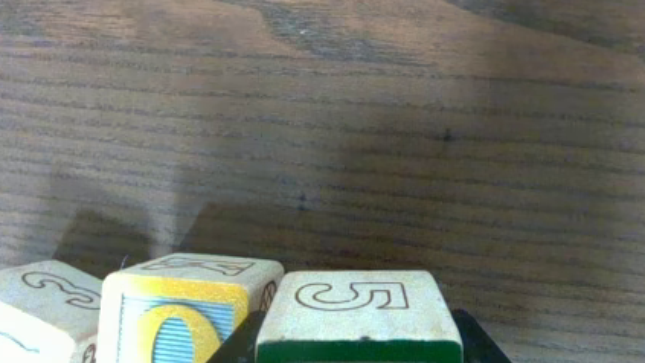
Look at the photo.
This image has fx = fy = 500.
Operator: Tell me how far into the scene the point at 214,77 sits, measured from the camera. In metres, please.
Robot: 0.128 m
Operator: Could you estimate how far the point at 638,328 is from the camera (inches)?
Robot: 4.4 in
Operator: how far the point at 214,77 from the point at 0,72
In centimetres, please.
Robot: 6.0 cm
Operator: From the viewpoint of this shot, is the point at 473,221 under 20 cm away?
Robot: yes
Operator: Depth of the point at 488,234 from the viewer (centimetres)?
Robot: 11.7 cm
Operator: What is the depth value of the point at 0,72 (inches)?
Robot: 5.4 in
